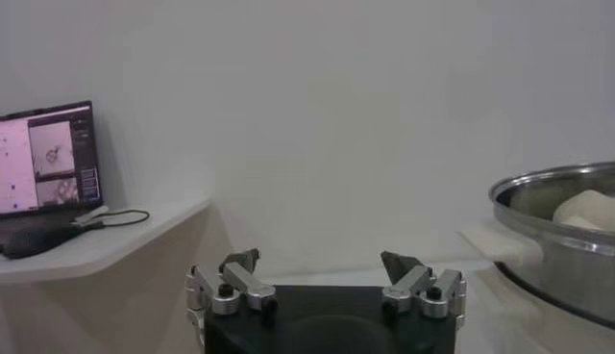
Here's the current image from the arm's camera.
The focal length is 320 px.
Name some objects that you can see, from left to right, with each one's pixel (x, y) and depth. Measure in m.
- black handheld object: [26, 242]; 0.475 m
- laptop: [49, 172]; 0.748 m
- white object: [92, 252]; 0.445 m
- white object: [102, 210]; 0.670 m
- white object: [495, 241]; 0.308 m
- silver metal pot: [576, 270]; 0.255 m
- white object: [590, 209]; 0.371 m

